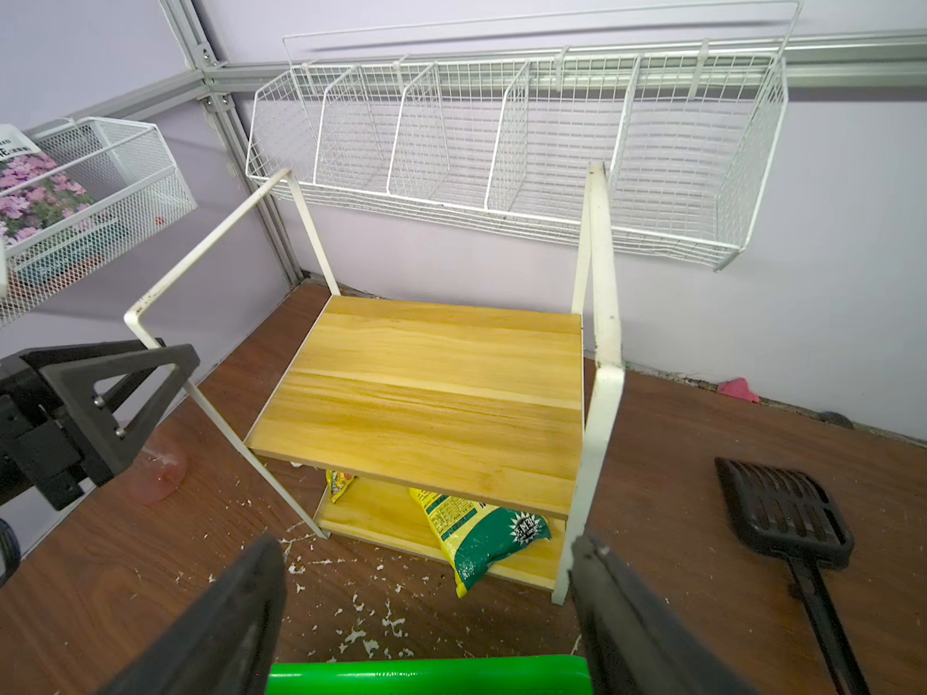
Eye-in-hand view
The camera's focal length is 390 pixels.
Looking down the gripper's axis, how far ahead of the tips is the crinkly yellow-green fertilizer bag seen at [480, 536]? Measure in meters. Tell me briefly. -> 0.222 m forward.
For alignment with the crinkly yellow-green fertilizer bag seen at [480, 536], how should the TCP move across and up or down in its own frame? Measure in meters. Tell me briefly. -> Move the gripper 0.058 m right and 0.274 m down.
